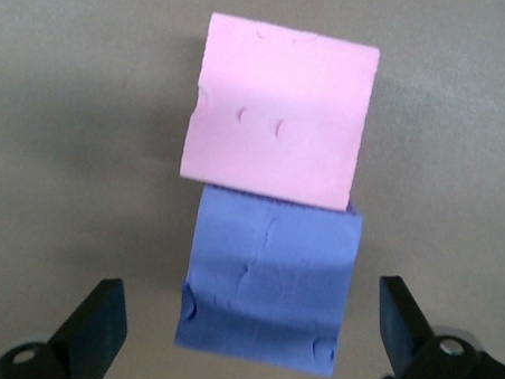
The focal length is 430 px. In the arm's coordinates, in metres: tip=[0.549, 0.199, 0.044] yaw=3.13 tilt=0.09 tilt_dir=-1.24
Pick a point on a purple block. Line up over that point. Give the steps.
Purple block: at (265, 278)
Where the gripper would land: (253, 283)
Gap right in the image ≈ 0.005 m
Gap up in the image ≈ 0.004 m
Image right, in the arm's axes = (cos(yaw), sin(yaw)) = (cos(3.13), sin(3.13)) = (-1.000, 0.012)
Image up, in the arm's axes = (-sin(yaw), cos(yaw)) = (-0.012, -1.000)
Move = gap right × image right + gap up × image up = 0.005 × (-1.000, 0.012) + 0.004 × (-0.012, -1.000) = (-0.005, -0.004) m
Goal = tip + move = (0.549, 0.199) + (-0.005, -0.004) = (0.544, 0.195) m
Length of the move = √((-0.005)² + (-0.004)²) = 0.006 m
Already lined up (within 0.02 m)? 0.006 < 0.02, so yes
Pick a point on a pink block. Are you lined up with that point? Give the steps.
Pink block: at (279, 110)
Where the gripper would land: (253, 283)
Gap right in the image ≈ 0.011 m
Gap up in the image ≈ 0.065 m
Image right, in the arm's axes = (cos(yaw), sin(yaw)) = (cos(3.13), sin(3.13)) = (-1.000, 0.012)
Image up, in the arm's axes = (-sin(yaw), cos(yaw)) = (-0.012, -1.000)
Move = gap right × image right + gap up × image up = 0.011 × (-1.000, 0.012) + 0.065 × (-0.012, -1.000) = (-0.012, -0.065) m
Goal = tip + move = (0.549, 0.199) + (-0.012, -0.065) = (0.537, 0.134) m
Length of the move = √((-0.012)² + (-0.065)²) = 0.066 m
Lined up (within 0.02 m)? 0.066 ≥ 0.02, so no
